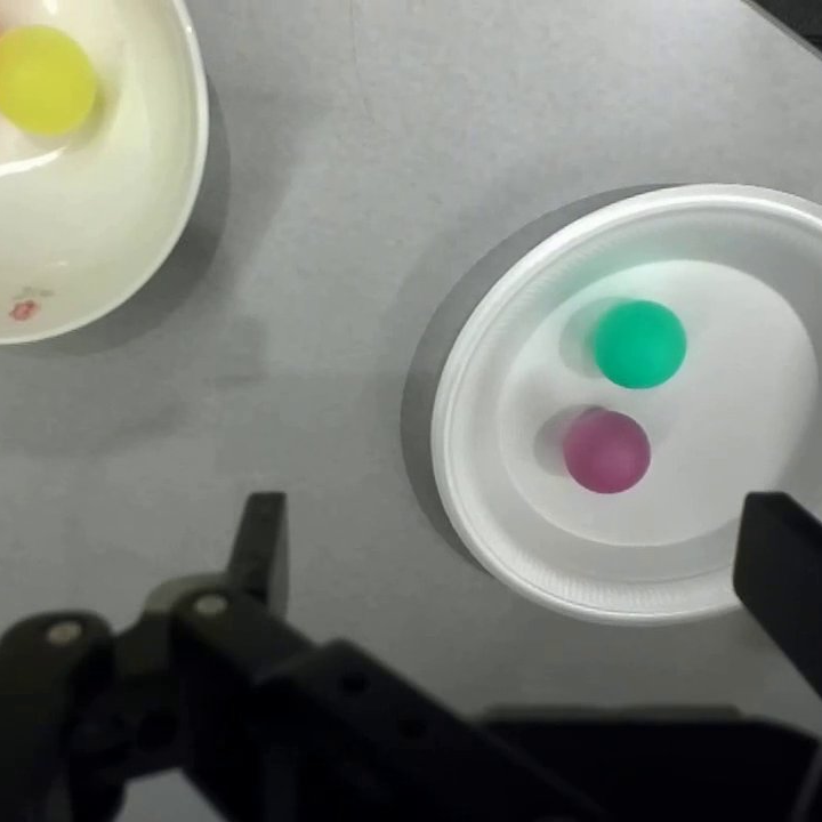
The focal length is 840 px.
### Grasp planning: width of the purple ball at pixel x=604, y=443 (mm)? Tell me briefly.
38 mm

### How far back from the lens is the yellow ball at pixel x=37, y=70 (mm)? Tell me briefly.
Around 304 mm.

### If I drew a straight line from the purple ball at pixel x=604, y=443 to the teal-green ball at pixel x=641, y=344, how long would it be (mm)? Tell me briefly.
About 49 mm, straight-line.

